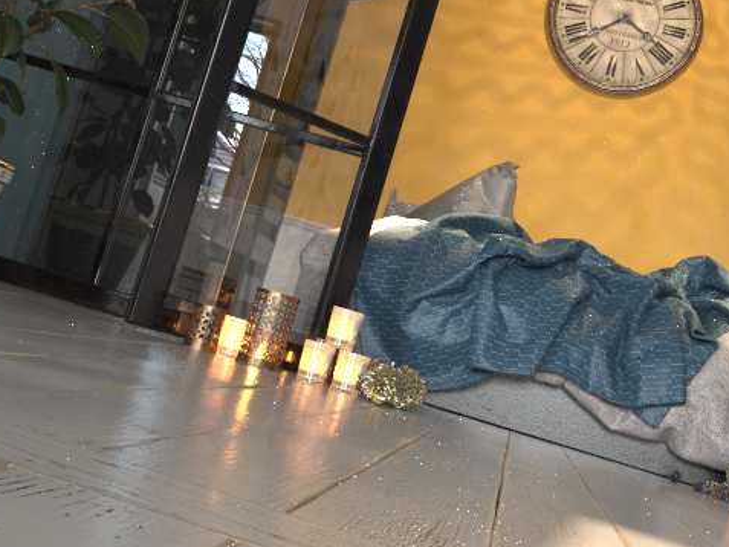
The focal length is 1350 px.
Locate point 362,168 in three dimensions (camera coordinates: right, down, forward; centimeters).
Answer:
(0, -29, 371)

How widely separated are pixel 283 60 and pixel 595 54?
3.16 metres

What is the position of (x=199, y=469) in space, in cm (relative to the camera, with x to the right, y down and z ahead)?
(-14, 16, 113)

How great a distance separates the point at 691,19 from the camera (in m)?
6.31

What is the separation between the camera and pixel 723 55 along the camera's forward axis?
20.7 feet

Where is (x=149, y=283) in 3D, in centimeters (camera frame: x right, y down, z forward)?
(-53, 2, 335)

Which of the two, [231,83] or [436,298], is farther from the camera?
[436,298]

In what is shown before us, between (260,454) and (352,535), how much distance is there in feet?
1.22

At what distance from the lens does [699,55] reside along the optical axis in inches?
249

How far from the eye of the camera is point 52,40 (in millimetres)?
3904

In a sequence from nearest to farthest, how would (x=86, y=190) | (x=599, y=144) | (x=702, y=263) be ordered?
(x=86, y=190)
(x=702, y=263)
(x=599, y=144)

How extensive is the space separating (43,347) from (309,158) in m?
1.73

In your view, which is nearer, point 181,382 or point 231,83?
point 181,382

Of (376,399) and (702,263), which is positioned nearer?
(376,399)

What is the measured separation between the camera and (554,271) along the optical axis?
170 inches

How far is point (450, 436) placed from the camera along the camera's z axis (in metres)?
2.83

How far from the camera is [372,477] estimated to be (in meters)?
1.52

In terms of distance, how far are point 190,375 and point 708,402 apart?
2.13 metres

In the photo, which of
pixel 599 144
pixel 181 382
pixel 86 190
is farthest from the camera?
pixel 599 144

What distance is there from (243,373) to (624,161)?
3.88 meters

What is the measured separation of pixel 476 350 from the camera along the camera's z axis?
4.02 metres

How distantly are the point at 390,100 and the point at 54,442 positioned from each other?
2.77 m

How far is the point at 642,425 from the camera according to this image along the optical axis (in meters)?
4.00
